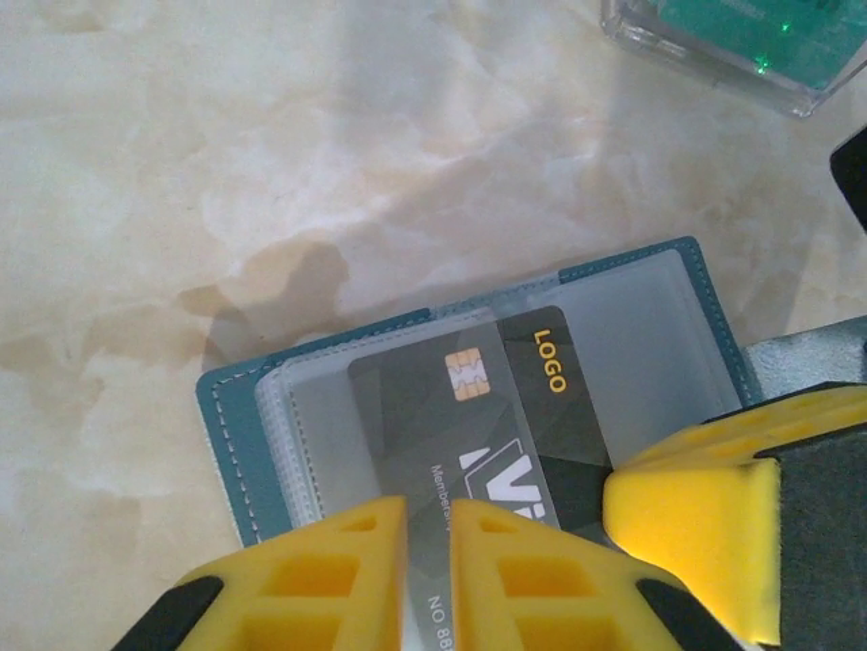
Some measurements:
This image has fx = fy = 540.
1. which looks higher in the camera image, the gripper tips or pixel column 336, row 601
the gripper tips
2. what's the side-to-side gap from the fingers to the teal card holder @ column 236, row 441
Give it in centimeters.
4.1 left
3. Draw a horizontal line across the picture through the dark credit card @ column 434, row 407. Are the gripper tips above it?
no
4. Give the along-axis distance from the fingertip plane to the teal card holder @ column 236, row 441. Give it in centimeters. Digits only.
2.1
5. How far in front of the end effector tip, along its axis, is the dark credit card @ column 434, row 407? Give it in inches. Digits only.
1.4
